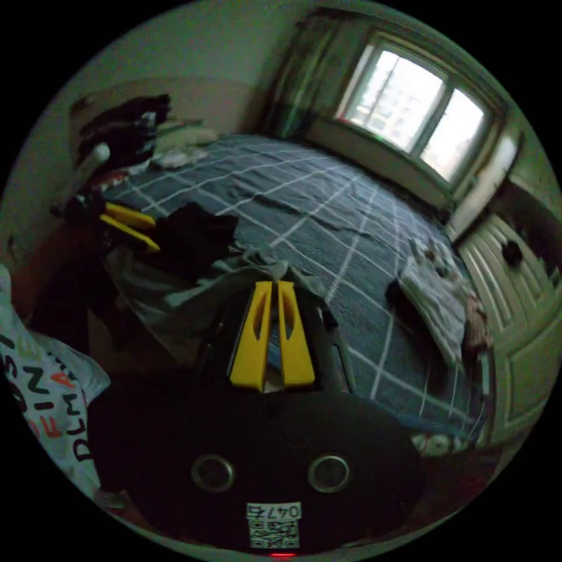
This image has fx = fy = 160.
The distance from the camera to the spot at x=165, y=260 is 38 cm.
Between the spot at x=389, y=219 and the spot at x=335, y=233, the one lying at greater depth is the spot at x=389, y=219.
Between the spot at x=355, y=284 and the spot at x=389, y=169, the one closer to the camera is the spot at x=355, y=284.
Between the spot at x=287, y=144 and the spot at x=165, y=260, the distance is 223 cm.
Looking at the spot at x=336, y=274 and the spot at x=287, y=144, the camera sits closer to the spot at x=336, y=274.
